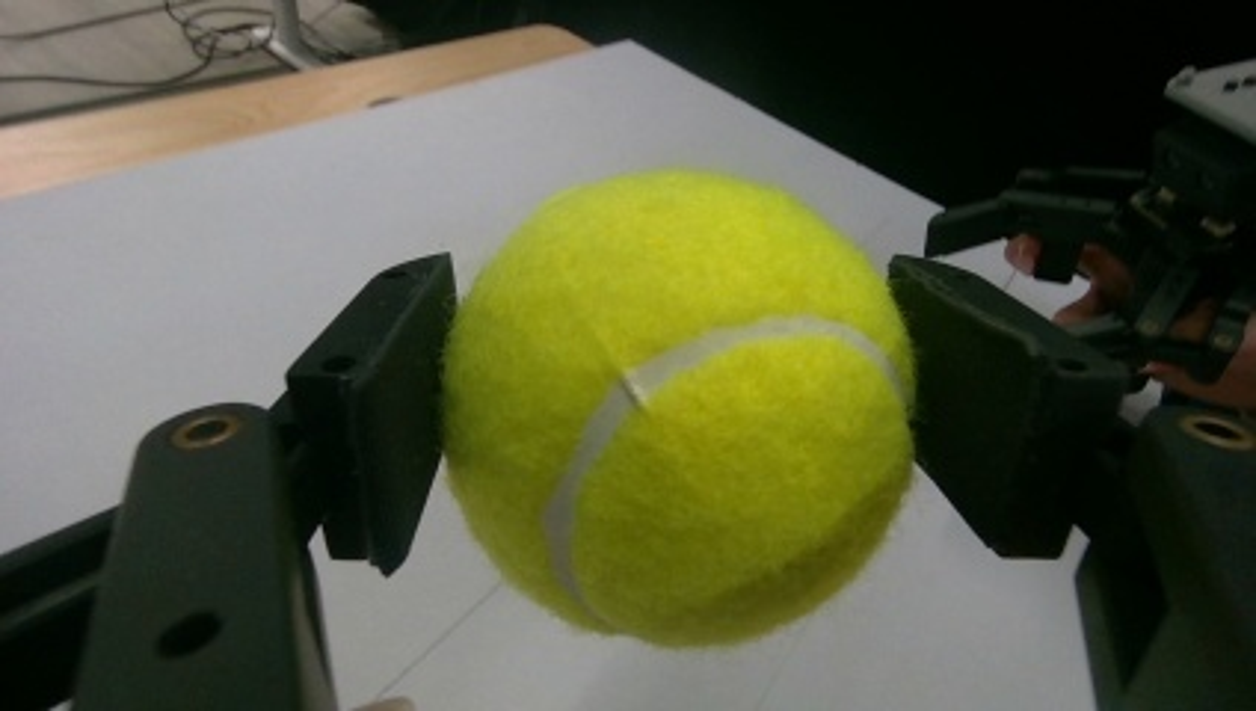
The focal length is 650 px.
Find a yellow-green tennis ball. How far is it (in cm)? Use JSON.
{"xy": [682, 377], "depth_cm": 5.9}
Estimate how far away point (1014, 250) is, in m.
0.349
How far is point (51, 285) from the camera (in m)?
0.270
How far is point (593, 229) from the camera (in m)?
0.068
